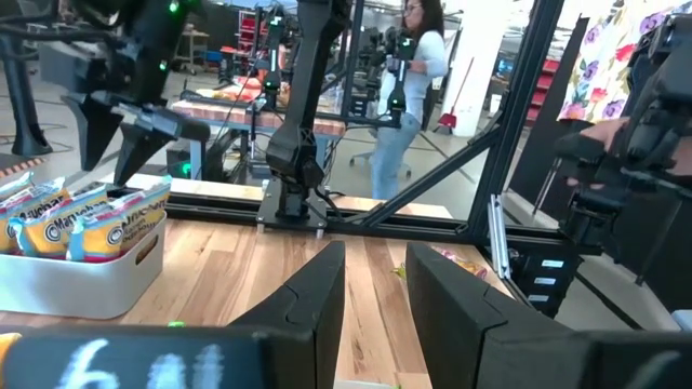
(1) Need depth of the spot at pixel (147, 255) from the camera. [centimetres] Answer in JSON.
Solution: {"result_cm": 43.7}
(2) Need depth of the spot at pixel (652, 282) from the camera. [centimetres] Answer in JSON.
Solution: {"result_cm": 224.3}
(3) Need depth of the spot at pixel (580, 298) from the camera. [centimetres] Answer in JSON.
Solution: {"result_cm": 207.1}
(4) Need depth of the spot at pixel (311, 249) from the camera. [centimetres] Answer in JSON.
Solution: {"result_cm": 60.1}
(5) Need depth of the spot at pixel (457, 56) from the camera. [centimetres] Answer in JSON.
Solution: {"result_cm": 523.1}
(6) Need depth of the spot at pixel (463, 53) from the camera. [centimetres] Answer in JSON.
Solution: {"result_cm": 521.2}
